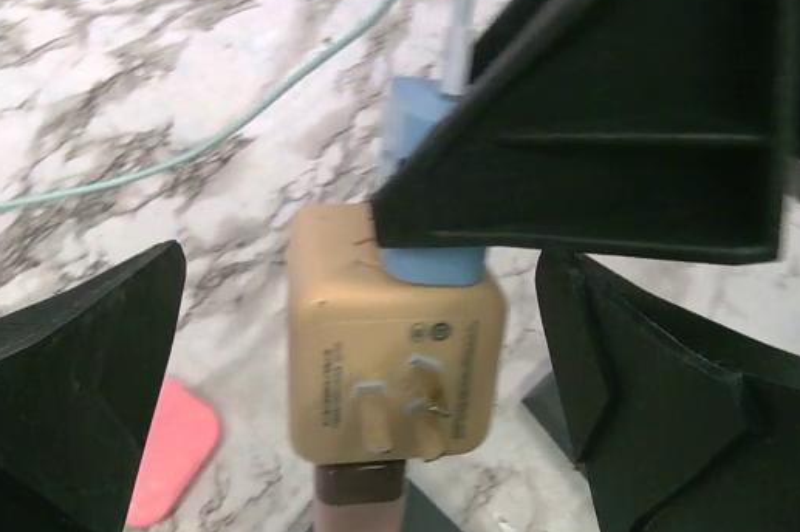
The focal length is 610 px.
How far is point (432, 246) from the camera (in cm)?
13.6
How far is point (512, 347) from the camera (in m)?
0.388
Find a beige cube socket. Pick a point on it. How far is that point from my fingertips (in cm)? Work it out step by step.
Where the fingertips would meet: at (364, 259), depth ≈ 14.9 cm
Beige cube socket: at (392, 361), depth ≈ 15.1 cm
Ahead = object depth − fingertip depth = 15.1 − 14.9 = 0.2 cm
Right of the fingertips ≈ 0.7 cm
Down from the fingertips ≈ 2.6 cm
Distance = √(ahead² + right² + down²) = √(0.2² + 0.7² + 2.6²) = 2.7 cm
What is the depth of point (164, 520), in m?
0.314
